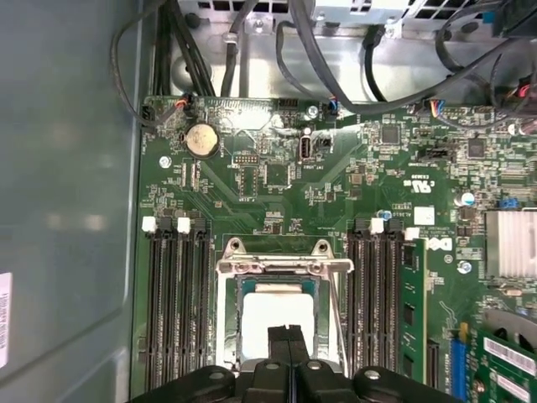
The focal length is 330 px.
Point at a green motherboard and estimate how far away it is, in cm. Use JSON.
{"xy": [388, 193], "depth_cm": 21.6}
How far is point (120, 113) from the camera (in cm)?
18.7
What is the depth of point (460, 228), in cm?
21.4
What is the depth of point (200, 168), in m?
0.214
